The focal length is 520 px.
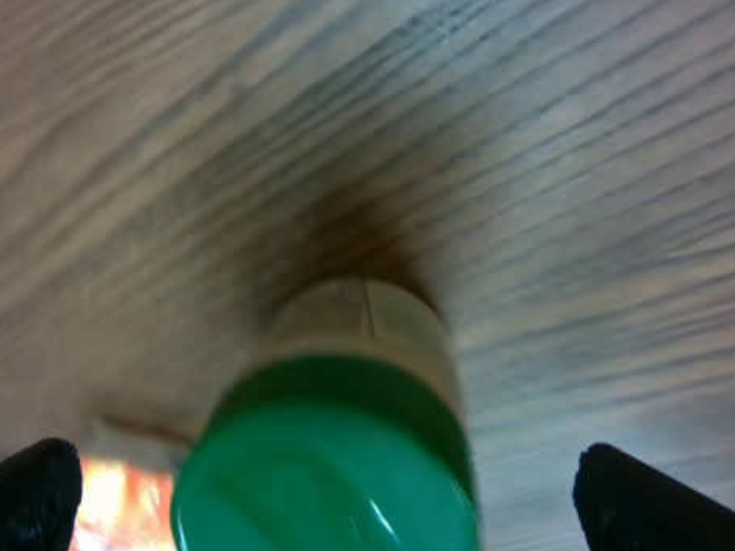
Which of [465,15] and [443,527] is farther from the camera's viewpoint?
[465,15]

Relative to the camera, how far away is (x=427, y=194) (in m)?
0.167

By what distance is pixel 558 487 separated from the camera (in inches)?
7.61

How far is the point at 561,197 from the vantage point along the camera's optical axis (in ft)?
0.540

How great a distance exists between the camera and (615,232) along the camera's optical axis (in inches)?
6.56

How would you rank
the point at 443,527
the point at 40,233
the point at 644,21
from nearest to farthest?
the point at 443,527 < the point at 644,21 < the point at 40,233

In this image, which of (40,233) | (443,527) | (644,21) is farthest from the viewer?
(40,233)

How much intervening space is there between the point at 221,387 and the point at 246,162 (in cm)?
8.5

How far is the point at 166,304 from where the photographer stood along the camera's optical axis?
184 mm

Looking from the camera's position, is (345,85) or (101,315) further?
(101,315)

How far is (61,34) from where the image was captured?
0.161 meters

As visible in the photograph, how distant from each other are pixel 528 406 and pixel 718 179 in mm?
92

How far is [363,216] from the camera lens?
6.72 inches

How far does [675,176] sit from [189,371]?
0.574 feet

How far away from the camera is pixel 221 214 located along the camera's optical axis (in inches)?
6.85

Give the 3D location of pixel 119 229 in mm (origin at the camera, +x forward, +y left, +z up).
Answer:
(178, 88, 16)

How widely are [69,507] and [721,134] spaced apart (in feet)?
0.620

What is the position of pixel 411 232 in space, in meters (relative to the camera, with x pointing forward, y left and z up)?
(0.171, -0.014, 0.014)

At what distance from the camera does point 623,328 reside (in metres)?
0.175

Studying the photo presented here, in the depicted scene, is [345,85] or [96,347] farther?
[96,347]

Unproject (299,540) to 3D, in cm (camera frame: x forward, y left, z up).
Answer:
(8.9, 1.2, -4.6)

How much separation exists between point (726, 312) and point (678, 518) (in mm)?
125
